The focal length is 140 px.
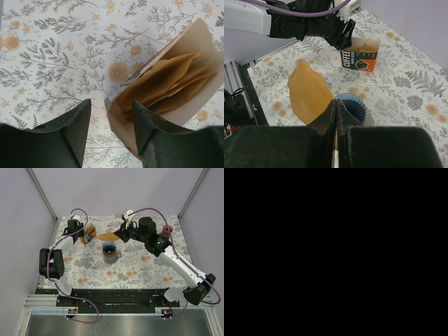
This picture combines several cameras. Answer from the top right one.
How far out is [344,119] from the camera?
0.090 m

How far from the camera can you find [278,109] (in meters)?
0.528

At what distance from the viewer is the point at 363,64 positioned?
0.538 meters

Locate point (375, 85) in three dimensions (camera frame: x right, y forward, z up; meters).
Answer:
(0.152, 0.545, 0.000)

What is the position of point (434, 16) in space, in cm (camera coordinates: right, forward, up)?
(34.8, 48.5, 24.9)

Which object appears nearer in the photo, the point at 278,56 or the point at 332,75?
the point at 332,75

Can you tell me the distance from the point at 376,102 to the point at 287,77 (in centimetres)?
38.4

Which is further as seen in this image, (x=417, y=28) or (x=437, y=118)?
(x=417, y=28)

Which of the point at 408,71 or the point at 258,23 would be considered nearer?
the point at 258,23

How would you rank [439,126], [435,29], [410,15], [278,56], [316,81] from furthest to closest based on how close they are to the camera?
1. [278,56]
2. [410,15]
3. [435,29]
4. [439,126]
5. [316,81]

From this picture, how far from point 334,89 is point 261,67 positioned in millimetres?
363

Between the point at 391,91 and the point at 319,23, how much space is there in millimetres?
360

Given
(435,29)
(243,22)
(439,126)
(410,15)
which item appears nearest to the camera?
(243,22)

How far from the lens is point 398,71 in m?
0.567

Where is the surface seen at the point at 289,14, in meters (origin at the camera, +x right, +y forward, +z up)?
(-0.099, 0.283, 0.149)

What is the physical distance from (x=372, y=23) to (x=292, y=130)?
2.570 ft

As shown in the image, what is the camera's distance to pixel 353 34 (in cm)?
68.6

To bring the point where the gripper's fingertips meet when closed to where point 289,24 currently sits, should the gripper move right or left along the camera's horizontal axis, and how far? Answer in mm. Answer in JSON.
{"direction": "left", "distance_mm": 103}

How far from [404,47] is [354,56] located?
28.1 centimetres

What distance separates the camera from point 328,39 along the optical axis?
1.394 feet

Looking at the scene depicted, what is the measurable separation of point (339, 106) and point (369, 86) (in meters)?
0.443

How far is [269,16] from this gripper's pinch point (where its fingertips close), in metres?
0.237

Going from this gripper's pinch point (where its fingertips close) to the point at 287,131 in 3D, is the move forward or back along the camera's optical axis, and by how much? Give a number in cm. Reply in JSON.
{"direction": "back", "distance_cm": 11.6}

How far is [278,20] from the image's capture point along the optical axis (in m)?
0.282

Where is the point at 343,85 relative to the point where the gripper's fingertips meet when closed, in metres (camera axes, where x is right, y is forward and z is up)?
(0.028, 0.406, 0.019)

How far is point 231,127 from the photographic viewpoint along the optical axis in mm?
495

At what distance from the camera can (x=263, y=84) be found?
0.589 meters
